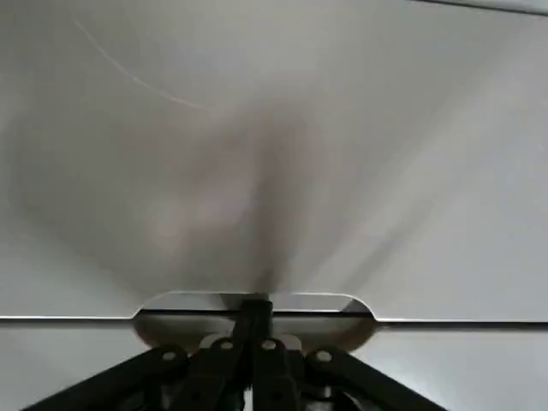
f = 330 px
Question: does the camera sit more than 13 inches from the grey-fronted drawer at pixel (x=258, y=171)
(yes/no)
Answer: no

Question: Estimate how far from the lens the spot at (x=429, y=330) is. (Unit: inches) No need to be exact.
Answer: around 6 inches

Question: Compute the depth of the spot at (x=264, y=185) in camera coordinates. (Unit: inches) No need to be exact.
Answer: around 6 inches

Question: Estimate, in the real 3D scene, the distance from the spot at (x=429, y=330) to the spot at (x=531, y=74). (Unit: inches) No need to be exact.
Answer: around 5 inches

